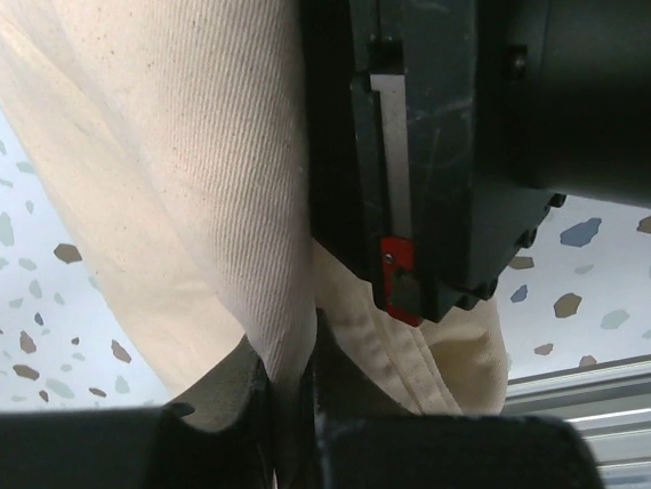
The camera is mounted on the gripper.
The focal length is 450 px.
Q: How far are the wrap located at column 177, row 170 and the point at column 342, row 382 from each other (centimetres)? Answer in a sentence.
A: The actual distance between the wrap located at column 177, row 170 and the point at column 342, row 382 is close to 5.0cm.
Q: How far does the camera sit from the point at column 32, row 330 (centimetres)? Answer in a sentence.
A: From the lens, the point at column 32, row 330 is about 30.6cm away.
Q: From where this photo was taken, how far away is the wrap located at column 177, row 170 (centimetres)? Answer in a sentence.
A: The z-distance from the camera to the wrap located at column 177, row 170 is 7.8cm.
Q: Distance, the point at column 210, row 158 to the point at column 440, row 165 (centimetres)? Answer in a sentence.
A: The distance separating the point at column 210, row 158 and the point at column 440, row 165 is roughly 3.8cm.
Q: the camera and the point at column 295, row 298 less than 20cm apart? True or false?
A: true
Q: How far does the camera sit from the point at column 342, row 382 (centimetres)? Answer in a sentence.
A: The point at column 342, row 382 appears at a camera distance of 8.7cm.
